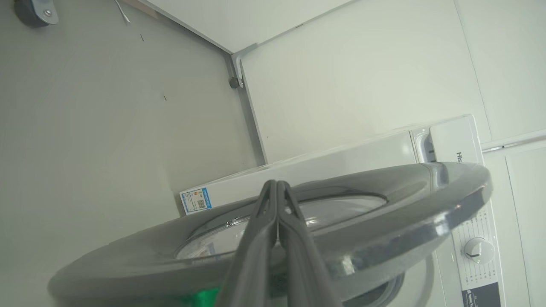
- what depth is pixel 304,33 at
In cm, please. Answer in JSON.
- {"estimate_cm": 87.5}
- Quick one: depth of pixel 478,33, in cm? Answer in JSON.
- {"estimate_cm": 71.0}
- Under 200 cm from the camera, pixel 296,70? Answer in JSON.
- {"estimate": true}
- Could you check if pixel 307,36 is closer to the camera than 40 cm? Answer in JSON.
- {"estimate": false}
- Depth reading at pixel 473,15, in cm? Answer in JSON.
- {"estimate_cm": 70.5}
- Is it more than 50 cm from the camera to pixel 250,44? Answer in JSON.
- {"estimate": true}
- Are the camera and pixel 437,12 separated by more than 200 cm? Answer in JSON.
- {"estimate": false}
